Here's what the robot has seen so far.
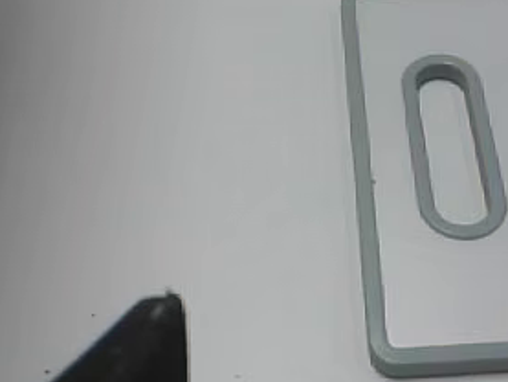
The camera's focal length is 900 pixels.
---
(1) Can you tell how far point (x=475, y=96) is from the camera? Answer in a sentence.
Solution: The depth is 44.0 cm.
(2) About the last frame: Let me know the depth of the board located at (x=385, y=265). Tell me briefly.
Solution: Around 38.9 cm.
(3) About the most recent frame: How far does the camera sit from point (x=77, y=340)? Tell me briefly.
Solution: 39.0 cm.
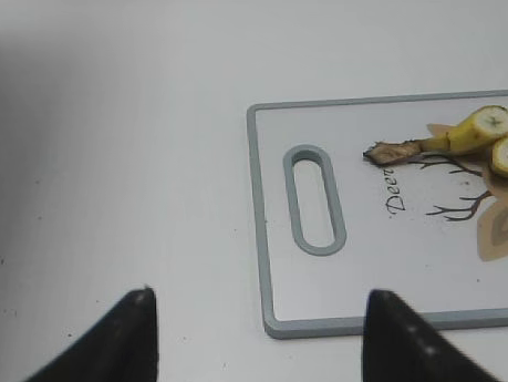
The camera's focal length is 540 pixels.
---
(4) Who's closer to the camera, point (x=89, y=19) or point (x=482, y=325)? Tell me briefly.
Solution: point (x=482, y=325)
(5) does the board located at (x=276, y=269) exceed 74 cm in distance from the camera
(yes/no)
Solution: no
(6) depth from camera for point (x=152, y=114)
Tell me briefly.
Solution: Close to 50.5 cm.
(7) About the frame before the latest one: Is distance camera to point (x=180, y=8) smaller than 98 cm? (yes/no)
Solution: yes
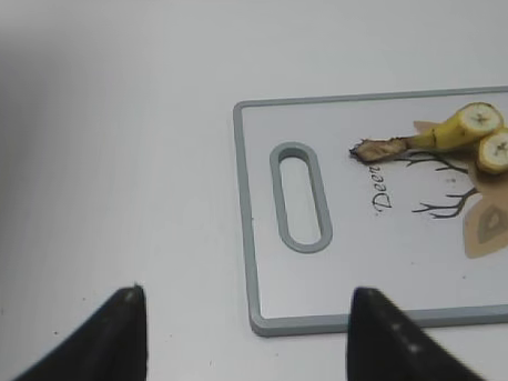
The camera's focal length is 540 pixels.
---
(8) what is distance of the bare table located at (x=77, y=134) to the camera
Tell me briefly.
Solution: About 48.4 cm.
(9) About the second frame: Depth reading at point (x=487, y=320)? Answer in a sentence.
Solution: I'd say 36.6 cm.
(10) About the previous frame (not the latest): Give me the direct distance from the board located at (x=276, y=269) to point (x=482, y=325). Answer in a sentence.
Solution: It's about 14.2 cm.
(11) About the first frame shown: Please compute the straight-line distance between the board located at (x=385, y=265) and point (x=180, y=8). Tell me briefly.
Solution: ~20.2 cm
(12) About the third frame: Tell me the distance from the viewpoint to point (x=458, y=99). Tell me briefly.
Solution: Approximately 50.6 cm.
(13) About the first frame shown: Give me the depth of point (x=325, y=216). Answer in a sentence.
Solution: I'd estimate 41.3 cm.
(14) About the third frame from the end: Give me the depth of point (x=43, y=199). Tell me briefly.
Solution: 43.5 cm or so.
